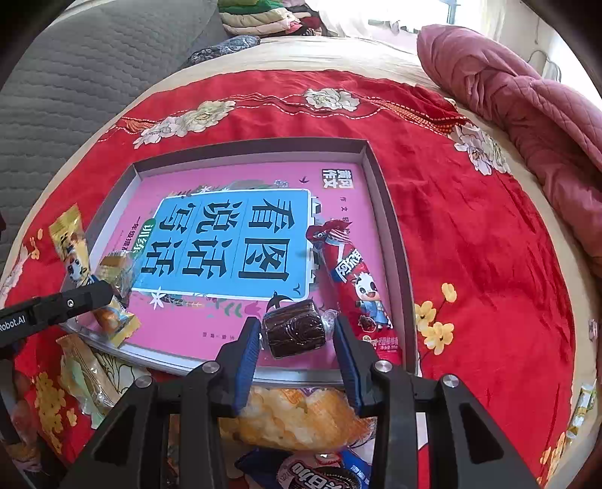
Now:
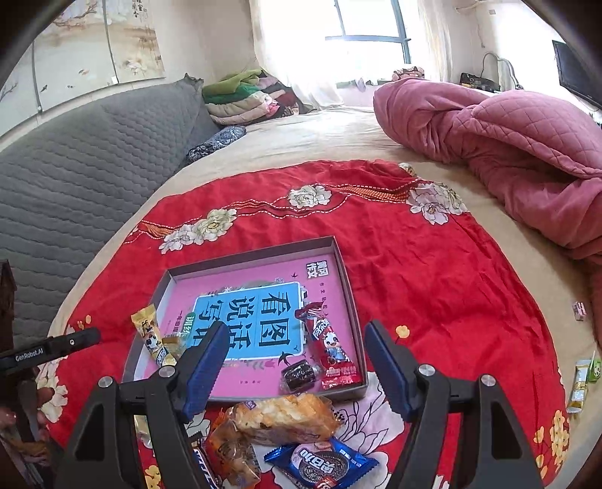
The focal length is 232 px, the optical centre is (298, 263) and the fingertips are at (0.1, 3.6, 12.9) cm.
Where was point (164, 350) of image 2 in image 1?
[93, 280]
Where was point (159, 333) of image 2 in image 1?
[85, 253]
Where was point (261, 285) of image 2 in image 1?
[253, 187]
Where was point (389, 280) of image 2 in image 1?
[437, 214]
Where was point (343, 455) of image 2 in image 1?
[355, 473]
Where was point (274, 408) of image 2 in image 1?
[260, 412]
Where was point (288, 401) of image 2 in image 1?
[288, 401]
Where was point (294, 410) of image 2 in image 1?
[299, 423]
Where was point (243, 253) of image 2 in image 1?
[236, 143]
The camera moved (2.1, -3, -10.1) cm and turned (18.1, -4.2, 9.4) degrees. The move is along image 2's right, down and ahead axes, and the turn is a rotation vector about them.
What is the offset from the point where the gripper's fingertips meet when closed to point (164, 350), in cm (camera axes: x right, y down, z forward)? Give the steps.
Match in image 1: (93, 280)
Lens distortion: too large to triangulate
Estimated depth ≈ 23.3 cm
Right of the camera ≈ -16.2 cm
Down from the camera ≈ 10.6 cm
From the fingertips = (right, down, depth) - fingertips = (-16.2, 10.6, 23.3) - (0.1, 3.6, 12.9) = (-16.3, 7.0, 10.4) cm
Between the fingers? no
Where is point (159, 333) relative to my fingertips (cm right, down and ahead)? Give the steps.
Match in image 1: (85, 253)
Lens distortion: too large to triangulate
Estimated depth ≈ 24.4 cm
Right of the camera ≈ -17.5 cm
Down from the camera ≈ 8.8 cm
From the fingertips = (right, down, depth) - fingertips = (-17.5, 8.8, 24.4) - (0.1, 3.6, 12.9) = (-17.6, 5.2, 11.5) cm
Between the fingers? no
